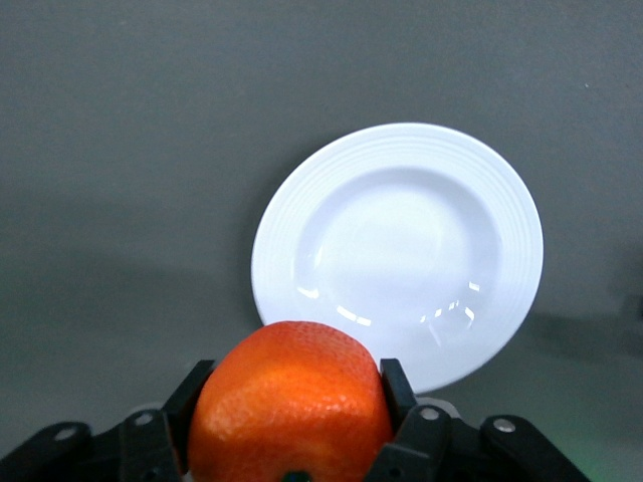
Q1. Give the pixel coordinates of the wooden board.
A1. not in frame

Q2. Point to an orange.
A2. (289,402)

